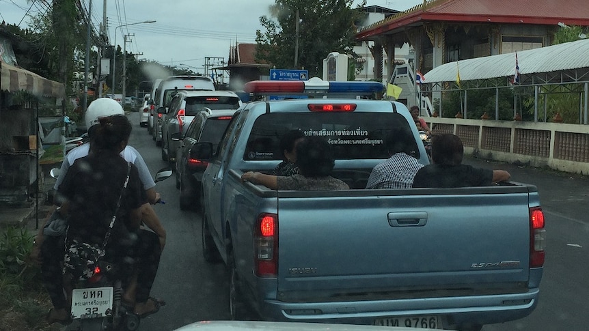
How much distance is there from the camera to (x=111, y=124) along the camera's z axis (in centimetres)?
458

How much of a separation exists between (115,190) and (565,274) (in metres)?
5.19

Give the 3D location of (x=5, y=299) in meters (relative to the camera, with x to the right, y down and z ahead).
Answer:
(-2.40, 1.12, 6.04)

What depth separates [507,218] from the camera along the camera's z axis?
443 cm

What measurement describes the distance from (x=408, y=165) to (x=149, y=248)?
210 cm

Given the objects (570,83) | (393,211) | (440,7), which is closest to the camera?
(393,211)

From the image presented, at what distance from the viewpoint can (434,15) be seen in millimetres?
38281

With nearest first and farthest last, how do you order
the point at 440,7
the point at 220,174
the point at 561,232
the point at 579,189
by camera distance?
the point at 220,174, the point at 561,232, the point at 579,189, the point at 440,7

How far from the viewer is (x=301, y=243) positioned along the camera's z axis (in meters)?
4.19

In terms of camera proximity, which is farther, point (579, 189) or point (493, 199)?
point (579, 189)

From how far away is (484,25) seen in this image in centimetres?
4022

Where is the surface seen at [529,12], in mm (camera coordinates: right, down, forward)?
(12981, -8465, 40281)

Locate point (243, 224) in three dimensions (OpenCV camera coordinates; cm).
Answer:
(-33, 39, 475)

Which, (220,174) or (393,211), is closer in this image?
(393,211)

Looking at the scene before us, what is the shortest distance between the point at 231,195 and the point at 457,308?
1932 millimetres

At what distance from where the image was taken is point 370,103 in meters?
6.25

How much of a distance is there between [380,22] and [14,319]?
133ft

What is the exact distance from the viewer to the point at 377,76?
53312 mm

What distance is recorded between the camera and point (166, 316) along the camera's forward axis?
6.08 meters

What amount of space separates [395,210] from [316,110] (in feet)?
6.88

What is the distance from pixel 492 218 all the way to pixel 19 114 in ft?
30.6

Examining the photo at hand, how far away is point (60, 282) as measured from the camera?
4676 mm
